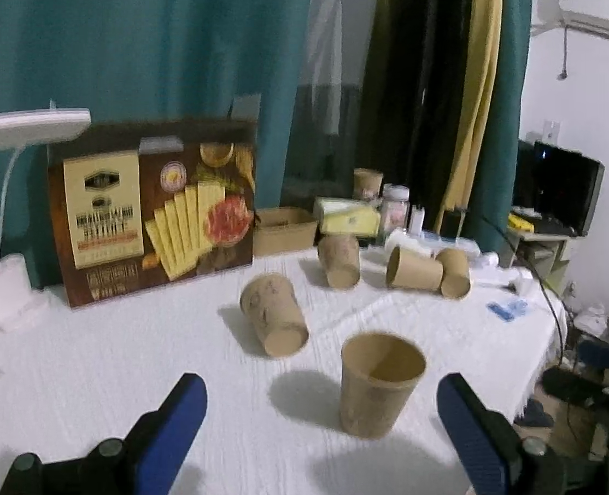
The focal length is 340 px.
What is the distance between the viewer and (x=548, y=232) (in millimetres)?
1249

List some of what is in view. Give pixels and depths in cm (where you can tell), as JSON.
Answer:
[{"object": "brown cracker box", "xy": [155, 225], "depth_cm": 47.3}, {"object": "white tablecloth", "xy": [226, 466], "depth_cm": 23.4}, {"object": "white desk lamp", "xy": [33, 128]}, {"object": "brown paper cup", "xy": [379, 389], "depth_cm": 24.0}]

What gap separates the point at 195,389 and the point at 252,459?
0.193 meters

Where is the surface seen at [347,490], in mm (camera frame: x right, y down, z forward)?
(34, 198, 221)

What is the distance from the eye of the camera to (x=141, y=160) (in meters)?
0.428

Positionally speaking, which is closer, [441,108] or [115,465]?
[115,465]

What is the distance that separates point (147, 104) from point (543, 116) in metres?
2.290

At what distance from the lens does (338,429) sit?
0.286 metres

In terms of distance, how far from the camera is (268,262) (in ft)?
2.083

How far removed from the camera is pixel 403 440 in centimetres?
27.4

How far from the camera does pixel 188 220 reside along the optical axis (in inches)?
19.96

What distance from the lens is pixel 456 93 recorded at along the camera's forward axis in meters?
1.091

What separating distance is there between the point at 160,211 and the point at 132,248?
0.070m

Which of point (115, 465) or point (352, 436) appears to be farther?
point (352, 436)

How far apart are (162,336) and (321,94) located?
1.435 meters

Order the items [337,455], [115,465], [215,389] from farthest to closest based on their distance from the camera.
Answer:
[215,389] > [337,455] > [115,465]

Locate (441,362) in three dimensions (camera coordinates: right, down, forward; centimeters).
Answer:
(17.7, 14.5, 38.8)

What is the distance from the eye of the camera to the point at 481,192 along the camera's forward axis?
3.784ft
